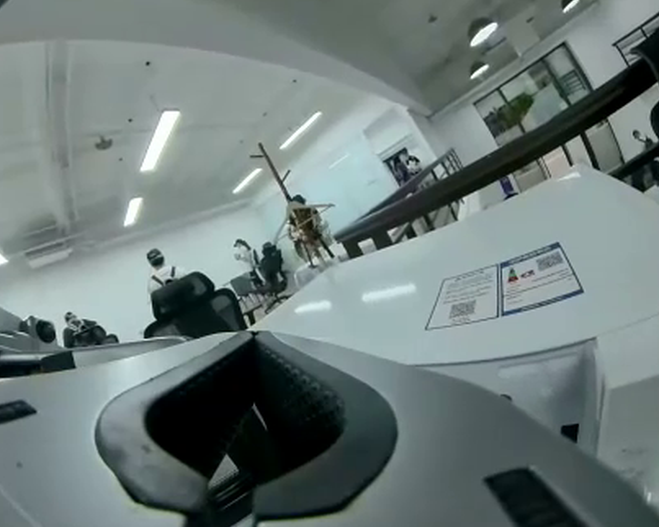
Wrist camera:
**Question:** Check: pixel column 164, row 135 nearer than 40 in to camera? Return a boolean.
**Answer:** False

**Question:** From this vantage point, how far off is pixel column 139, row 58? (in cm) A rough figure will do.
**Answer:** Close to 153 cm.

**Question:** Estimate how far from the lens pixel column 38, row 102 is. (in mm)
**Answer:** Roughly 970 mm.

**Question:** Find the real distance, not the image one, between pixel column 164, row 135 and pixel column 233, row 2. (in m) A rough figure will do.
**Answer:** They're about 1.95 m apart.

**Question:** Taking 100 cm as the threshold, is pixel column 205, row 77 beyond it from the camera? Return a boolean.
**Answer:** True

